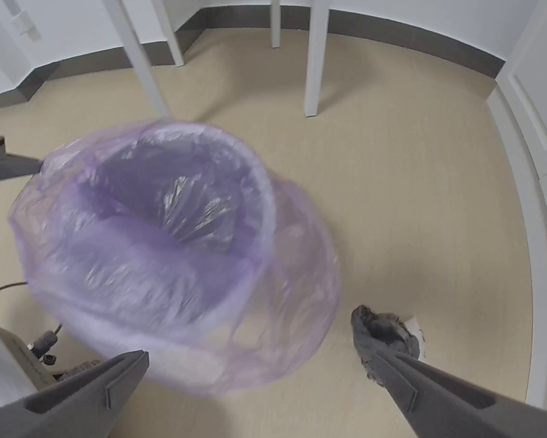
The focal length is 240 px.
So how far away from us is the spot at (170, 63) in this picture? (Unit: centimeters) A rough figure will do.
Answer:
Its depth is about 71 centimeters.
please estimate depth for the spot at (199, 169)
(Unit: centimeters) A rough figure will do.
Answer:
About 26 centimeters from the camera.
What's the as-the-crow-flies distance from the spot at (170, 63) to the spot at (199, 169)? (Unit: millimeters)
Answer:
Around 707 millimeters.
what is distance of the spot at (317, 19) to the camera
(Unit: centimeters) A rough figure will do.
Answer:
Around 36 centimeters.
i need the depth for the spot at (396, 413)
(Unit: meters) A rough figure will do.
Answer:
The depth is 0.31 meters.
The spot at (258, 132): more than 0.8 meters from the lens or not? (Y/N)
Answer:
N.
